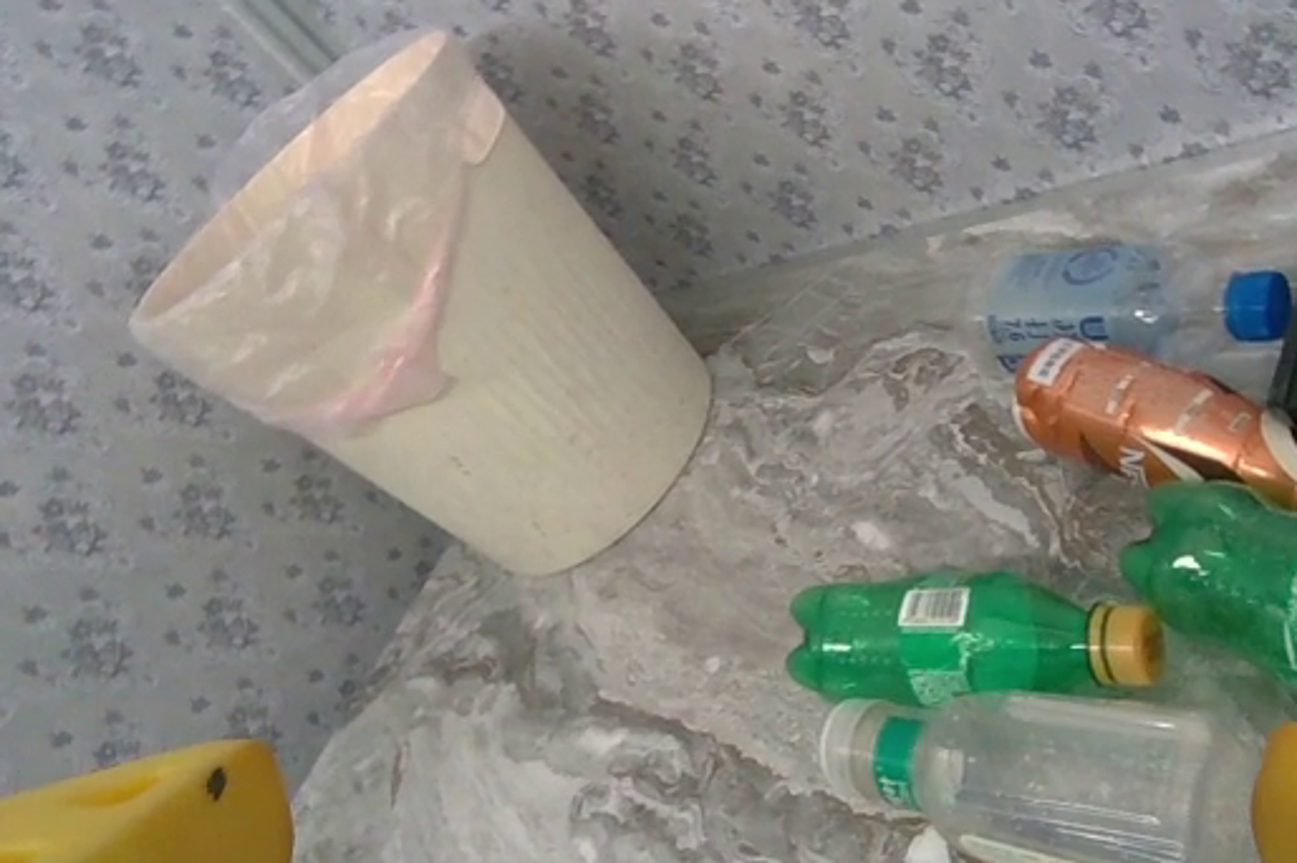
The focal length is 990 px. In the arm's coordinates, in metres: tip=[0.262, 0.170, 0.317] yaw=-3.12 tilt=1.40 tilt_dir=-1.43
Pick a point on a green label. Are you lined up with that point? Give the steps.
Green label: pixel (897, 760)
Going straight down, the gripper lands: below the picture
Offset right in the picture ≈ -0.105 m
Offset up in the picture ≈ 0.170 m
Picture right, in the arm's axes = (cos(yaw), sin(yaw)) = (cos(-3.12), sin(-3.12)) = (-1.000, -0.022)
Picture up, in the arm's axes = (-sin(yaw), cos(yaw)) = (0.022, -1.000)
Move = offset right × picture right + offset up × picture up = -0.105 × (-1.000, -0.022) + 0.170 × (0.022, -1.000) = (0.109, -0.168) m
Goal = tip + move = (0.262, 0.170) + (0.109, -0.168) = (0.371, 0.002) m
Distance to move = √(0.109² + (-0.168)²) = 0.200 m
Lined up (within 0.02 m)? 0.200 ≥ 0.02, so no
